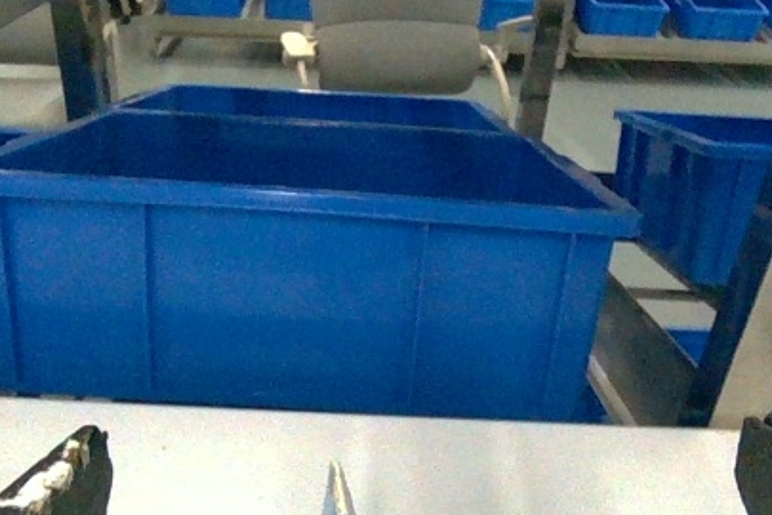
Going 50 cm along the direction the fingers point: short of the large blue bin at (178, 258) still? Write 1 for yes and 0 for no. 0
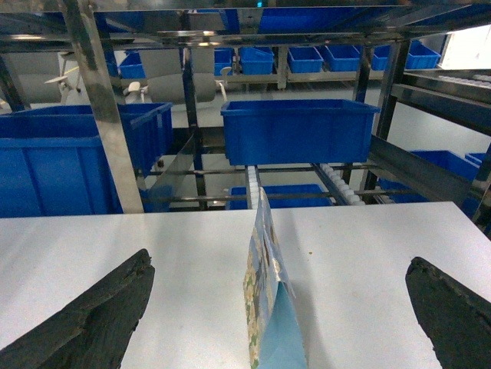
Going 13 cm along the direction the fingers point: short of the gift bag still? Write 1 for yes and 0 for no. 0
